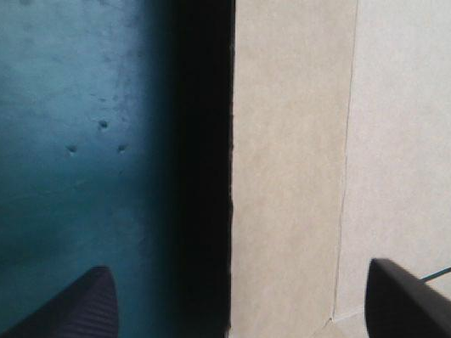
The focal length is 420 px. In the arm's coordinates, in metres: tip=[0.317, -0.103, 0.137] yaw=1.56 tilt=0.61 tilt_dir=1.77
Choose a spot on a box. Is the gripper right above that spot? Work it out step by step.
Box: pixel (410, 128)
Going straight down, the gripper lands at: (155, 233)
Offset right in the picture ~ 0.158 m
Offset up in the picture ~ 0.029 m
Picture right, in the arm's axes = (cos(yaw), sin(yaw)) = (cos(1.56), sin(1.56)) = (0.011, 1.000)
Picture up, in the arm's axes = (-sin(yaw), cos(yaw)) = (-1.000, 0.011)
Move = offset right * picture right + offset up * picture up = 0.158 * (0.011, 1.000) + 0.029 * (-1.000, 0.011) = (-0.027, 0.158) m
Goal = tip + move = (0.317, -0.103) + (-0.027, 0.158) = (0.290, 0.055) m
Length of the move = sqrt((-0.027)**2 + 0.158**2) = 0.160 m
Lined up (within 0.02 m)? 0.160 >= 0.02, so no
